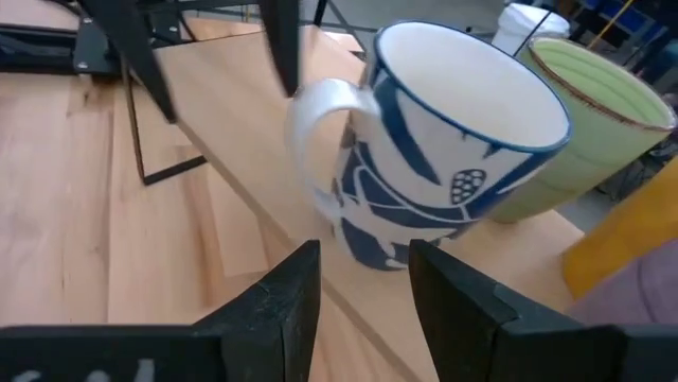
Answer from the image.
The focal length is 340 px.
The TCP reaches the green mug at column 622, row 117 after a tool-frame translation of 5.0 inches to the right, 1.3 inches up and 2.8 inches forward.
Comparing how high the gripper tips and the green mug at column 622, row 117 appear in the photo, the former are lower.
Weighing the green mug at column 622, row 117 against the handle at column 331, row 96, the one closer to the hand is the handle.
